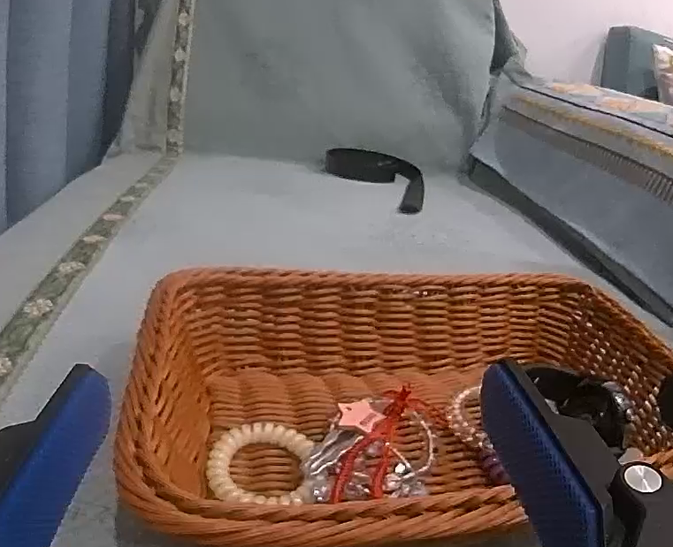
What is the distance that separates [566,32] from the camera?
1.264 metres

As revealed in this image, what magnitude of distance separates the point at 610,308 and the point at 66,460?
32.9 cm

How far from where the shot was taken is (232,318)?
31.9cm

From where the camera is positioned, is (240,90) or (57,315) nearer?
(57,315)

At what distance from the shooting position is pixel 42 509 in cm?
7.4

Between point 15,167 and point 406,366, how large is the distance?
2.068ft

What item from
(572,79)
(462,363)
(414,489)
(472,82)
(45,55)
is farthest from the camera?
(572,79)

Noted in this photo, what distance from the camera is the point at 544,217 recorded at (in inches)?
32.92

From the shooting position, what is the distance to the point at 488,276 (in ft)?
1.163

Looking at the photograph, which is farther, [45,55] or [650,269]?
[45,55]

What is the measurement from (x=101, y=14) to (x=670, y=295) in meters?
1.091

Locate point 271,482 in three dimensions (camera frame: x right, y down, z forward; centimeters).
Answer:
(-2.8, 9.4, 23.2)

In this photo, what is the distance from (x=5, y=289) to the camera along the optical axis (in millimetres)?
395

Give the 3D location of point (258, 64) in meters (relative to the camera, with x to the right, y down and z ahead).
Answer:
(-0.155, -0.423, 1.040)

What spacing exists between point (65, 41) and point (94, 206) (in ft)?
0.929

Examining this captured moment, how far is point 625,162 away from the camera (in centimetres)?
66.7

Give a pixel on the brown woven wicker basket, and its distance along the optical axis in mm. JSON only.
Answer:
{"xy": [368, 313], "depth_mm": 333}

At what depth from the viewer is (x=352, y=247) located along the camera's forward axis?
0.580m
